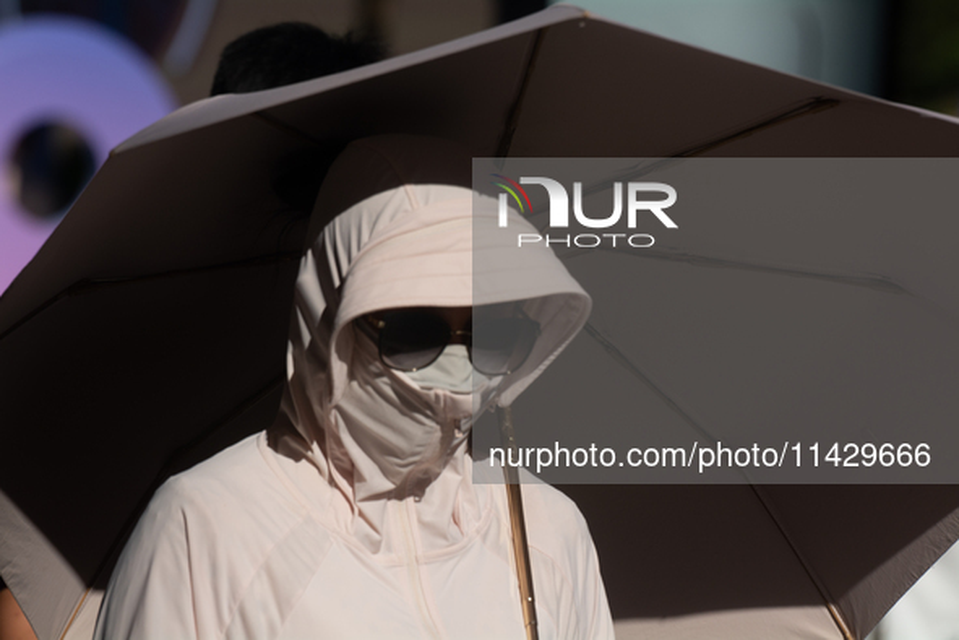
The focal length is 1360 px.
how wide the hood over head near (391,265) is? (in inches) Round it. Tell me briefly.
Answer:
The width of the hood over head near (391,265) is 8 inches.
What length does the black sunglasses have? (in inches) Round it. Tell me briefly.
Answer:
In real life, the black sunglasses is about 5 inches long.
